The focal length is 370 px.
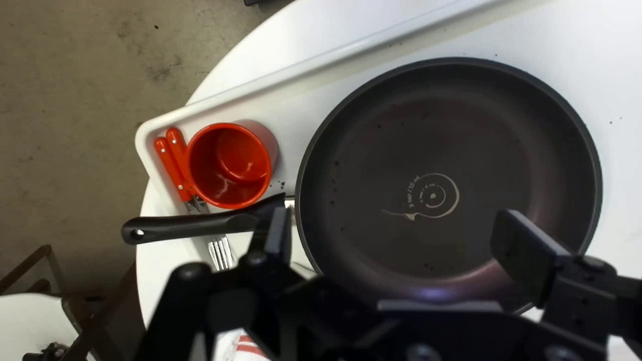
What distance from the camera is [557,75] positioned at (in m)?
0.391

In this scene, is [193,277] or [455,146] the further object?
[455,146]

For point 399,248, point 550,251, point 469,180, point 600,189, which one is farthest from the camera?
point 399,248

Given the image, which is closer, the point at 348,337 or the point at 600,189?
the point at 348,337

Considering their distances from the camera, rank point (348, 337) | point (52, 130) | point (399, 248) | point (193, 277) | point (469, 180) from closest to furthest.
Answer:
point (348, 337), point (193, 277), point (469, 180), point (399, 248), point (52, 130)

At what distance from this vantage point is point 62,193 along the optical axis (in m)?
1.370

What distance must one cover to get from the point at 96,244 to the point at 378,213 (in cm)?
136.4

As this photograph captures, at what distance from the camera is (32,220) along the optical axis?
1424mm

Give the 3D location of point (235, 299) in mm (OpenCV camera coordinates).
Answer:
(-26, 36, 110)

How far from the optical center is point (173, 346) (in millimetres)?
81

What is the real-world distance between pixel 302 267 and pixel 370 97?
0.785 ft

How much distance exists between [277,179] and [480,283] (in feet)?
0.899

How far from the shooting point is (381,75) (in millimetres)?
365

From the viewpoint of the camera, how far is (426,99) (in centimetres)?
40.4

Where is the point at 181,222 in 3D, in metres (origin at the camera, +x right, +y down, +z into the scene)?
(-0.155, 0.047, 0.408)

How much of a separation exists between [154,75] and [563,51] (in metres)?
1.138

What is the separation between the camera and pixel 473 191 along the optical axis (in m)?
0.432

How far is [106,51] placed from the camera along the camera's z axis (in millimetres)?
1176

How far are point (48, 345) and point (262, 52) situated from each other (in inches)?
41.70

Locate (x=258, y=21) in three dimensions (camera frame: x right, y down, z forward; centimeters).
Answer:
(-18.5, -47.2, 109.1)

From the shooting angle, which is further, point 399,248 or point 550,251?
point 399,248

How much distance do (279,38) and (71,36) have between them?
1.106m

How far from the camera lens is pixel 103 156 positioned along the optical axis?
1.297 metres
